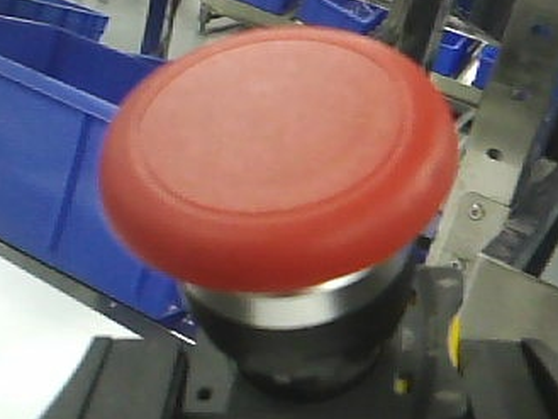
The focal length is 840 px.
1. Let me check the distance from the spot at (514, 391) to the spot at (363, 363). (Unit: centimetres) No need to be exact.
2 cm
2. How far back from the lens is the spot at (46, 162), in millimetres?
786 mm
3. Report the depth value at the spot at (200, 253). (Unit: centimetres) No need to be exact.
8 cm
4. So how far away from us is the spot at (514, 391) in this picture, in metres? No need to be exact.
0.10 m
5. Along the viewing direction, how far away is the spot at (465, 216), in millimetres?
651 mm
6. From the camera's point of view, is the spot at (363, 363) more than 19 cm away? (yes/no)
no
